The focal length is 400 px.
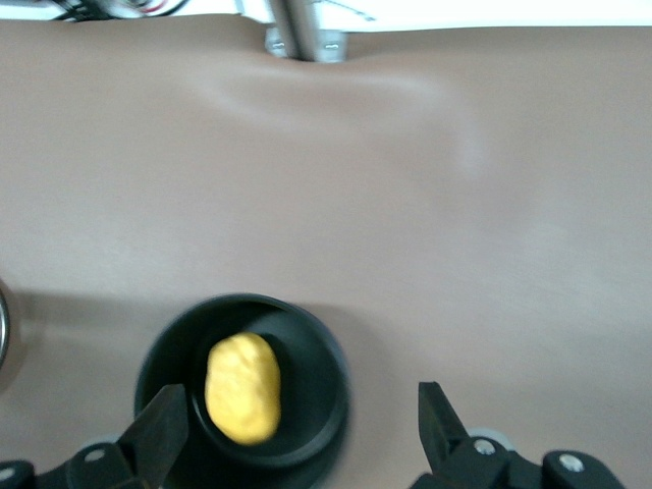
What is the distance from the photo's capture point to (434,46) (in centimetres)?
40.7

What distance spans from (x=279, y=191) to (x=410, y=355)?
20.6 centimetres

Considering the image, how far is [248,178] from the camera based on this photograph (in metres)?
0.410

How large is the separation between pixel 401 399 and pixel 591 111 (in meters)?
0.334

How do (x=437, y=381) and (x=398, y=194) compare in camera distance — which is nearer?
(x=437, y=381)

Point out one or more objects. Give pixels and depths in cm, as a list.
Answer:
- pot (316, 409): 36.4 cm

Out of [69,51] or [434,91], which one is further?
[69,51]

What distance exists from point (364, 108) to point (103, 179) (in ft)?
0.960

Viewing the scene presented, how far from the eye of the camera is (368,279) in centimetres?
38.4

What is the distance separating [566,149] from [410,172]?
15.2 centimetres

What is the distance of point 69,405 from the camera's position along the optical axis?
15.76 inches

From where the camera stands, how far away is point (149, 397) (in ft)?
1.011

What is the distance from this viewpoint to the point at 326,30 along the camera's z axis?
403 mm

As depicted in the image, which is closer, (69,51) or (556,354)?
(556,354)

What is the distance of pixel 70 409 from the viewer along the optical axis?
40.0 cm

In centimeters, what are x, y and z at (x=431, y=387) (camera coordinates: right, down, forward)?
(3.6, 5.0, 13.9)

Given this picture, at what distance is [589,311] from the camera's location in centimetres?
35.9

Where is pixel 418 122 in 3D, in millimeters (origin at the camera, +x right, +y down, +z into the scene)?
(91, -125, 399)
